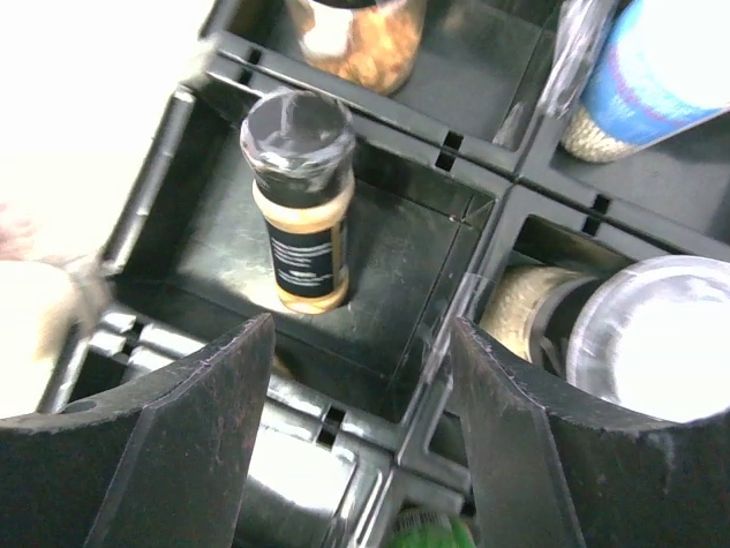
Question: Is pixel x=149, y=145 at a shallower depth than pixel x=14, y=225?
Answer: yes

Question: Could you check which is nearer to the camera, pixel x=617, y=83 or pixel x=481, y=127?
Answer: pixel x=617, y=83

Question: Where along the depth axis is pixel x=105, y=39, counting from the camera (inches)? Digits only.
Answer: 10.6

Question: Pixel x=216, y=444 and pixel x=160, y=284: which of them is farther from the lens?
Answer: pixel x=160, y=284

